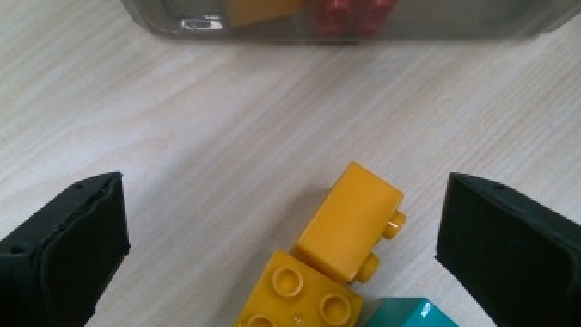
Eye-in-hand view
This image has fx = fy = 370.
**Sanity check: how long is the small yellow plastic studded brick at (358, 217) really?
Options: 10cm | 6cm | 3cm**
3cm

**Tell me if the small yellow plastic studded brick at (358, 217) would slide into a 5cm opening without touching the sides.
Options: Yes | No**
Yes

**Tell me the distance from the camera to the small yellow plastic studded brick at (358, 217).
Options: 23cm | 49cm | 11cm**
11cm

